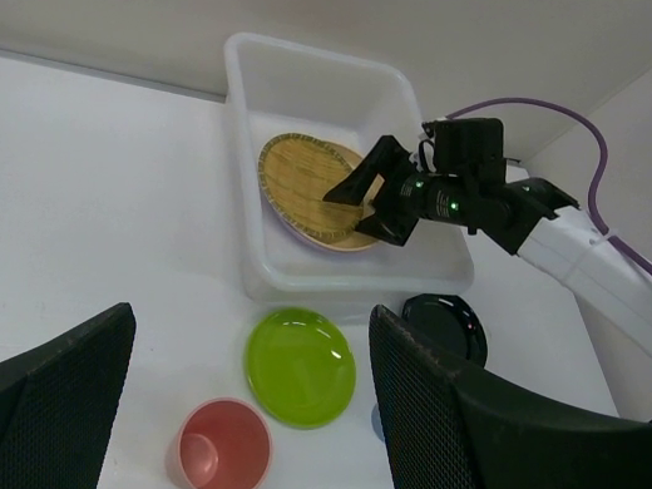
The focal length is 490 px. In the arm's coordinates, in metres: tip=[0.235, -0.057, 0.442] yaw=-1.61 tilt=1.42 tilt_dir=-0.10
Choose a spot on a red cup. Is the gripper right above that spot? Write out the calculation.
Red cup: at (220, 452)
Going straight down, the gripper lands at: (106, 469)
Gap right in the picture ≈ 0.108 m
Gap up in the picture ≈ 0.018 m
Picture right, in the arm's axes = (cos(yaw), sin(yaw)) = (cos(-1.61), sin(-1.61)) = (-0.039, -0.999)
Picture up, in the arm's axes = (-sin(yaw), cos(yaw)) = (0.999, -0.039)
Move = gap right · picture right + gap up · picture up = 0.108 · (-0.039, -0.999) + 0.018 · (0.999, -0.039) = (0.014, -0.109) m
Target = tip + move = (0.235, -0.057) + (0.014, -0.109) = (0.249, -0.166) m
Distance to move = √(0.014² + (-0.109)²) = 0.110 m
Lined up (within 0.02 m)? 0.110 ≥ 0.02, so no
